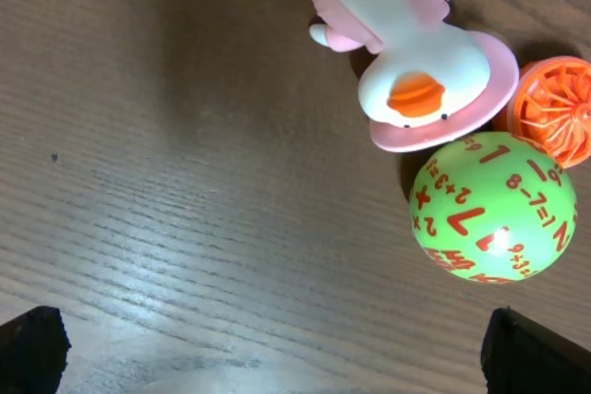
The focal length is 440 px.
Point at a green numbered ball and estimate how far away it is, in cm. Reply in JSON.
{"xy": [491, 197], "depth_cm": 16.6}
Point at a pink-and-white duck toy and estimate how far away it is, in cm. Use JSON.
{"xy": [440, 78], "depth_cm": 16.7}
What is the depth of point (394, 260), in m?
0.231
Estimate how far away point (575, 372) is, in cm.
6.7
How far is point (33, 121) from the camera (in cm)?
20.2
